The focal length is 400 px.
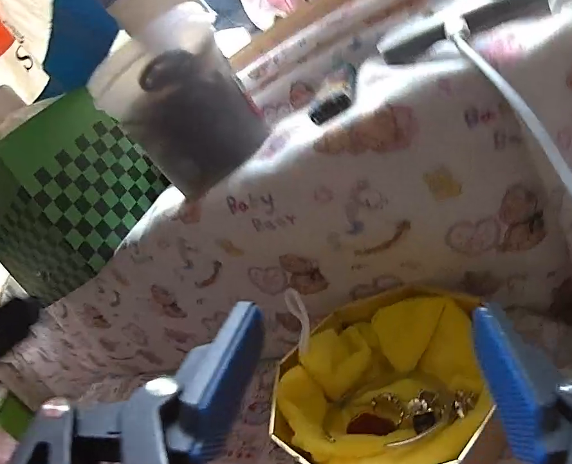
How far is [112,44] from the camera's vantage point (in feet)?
0.865

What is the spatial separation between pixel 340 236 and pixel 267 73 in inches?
6.02

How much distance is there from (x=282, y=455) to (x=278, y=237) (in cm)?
14.2

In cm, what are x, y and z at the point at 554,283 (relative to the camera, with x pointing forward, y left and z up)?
(18.4, -14.9, -3.2)

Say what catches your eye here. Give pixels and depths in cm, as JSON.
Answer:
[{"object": "green checkered box", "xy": [70, 197], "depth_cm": 28.4}]

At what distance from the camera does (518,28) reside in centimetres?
12.9

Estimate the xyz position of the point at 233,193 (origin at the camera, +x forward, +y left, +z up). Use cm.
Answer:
(21.6, 2.9, 2.1)

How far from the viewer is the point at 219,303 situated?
0.287 metres

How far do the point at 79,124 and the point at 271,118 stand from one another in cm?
17.5

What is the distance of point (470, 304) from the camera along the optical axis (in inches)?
7.34

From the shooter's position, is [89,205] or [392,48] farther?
[89,205]

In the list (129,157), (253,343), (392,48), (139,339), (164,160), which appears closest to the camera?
(253,343)

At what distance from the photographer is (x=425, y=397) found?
17.3cm

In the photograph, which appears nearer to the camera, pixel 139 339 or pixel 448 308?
pixel 448 308

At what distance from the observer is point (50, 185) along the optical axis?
271 millimetres

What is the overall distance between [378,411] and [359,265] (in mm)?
82

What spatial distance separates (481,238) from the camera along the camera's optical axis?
179mm

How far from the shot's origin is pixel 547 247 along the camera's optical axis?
171mm
